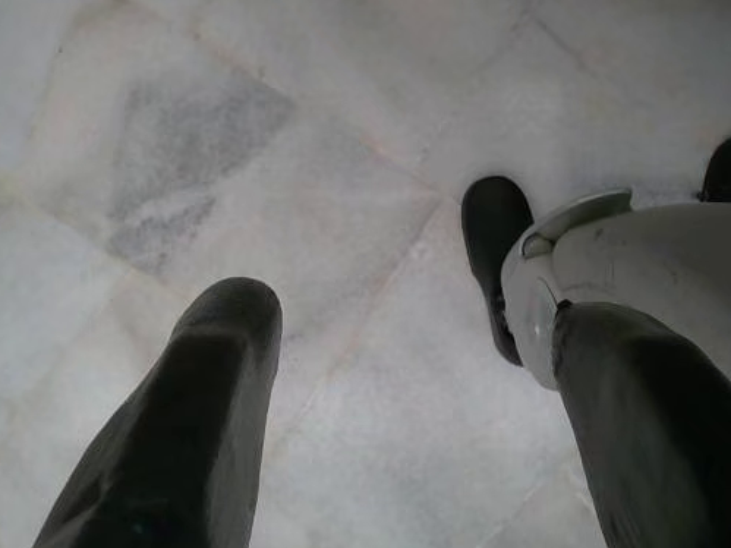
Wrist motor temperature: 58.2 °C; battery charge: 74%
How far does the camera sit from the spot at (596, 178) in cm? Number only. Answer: 59.8
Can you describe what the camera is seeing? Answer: The camera looks down at a pale marble floor, with two dark gripper fingers reaching up from the bottom of the view. On the right, partly behind one finger, is a smooth, rounded off-white object with black, rounded parts beside it.
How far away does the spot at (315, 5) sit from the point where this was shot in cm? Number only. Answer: 59.7
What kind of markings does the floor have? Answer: Cloudy grey patches and faint veins
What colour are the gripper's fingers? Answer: Black or very dark grey
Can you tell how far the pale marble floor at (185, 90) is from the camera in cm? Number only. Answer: 62.7
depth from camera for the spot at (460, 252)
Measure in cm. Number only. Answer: 62.7
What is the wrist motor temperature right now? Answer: The wrist motor temperature is 58.2 °C.
